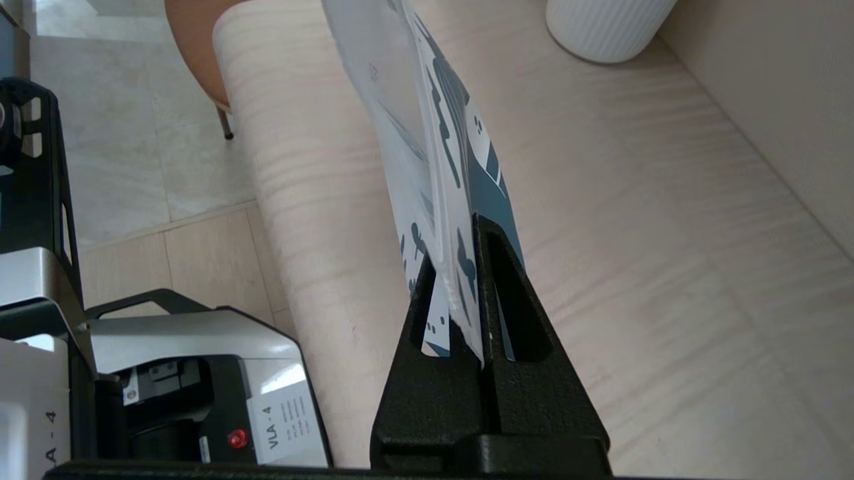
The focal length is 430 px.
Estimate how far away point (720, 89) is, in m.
0.342
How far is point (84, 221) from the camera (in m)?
1.068
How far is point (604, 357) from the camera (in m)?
0.246
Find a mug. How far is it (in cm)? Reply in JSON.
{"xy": [603, 27], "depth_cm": 32.3}
